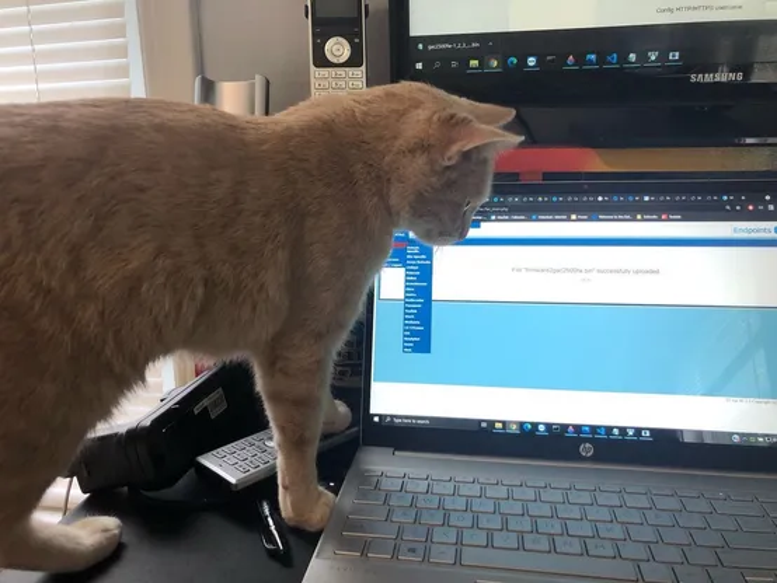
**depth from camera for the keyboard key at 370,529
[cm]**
~62.5 cm

